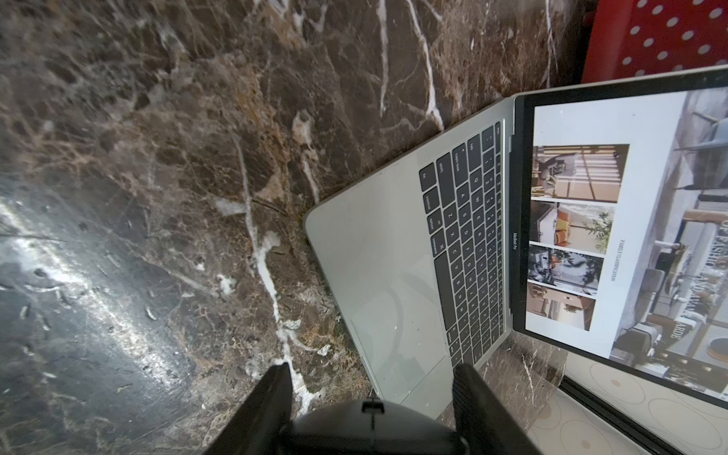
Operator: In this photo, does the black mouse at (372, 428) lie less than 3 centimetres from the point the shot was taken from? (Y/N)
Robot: N
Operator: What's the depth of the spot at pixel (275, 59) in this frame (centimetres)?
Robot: About 13.4 centimetres
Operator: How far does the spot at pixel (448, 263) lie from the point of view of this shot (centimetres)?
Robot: About 25.2 centimetres
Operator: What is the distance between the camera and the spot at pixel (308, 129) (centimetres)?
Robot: About 15.2 centimetres
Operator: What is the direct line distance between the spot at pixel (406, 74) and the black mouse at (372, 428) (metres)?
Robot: About 0.180 metres
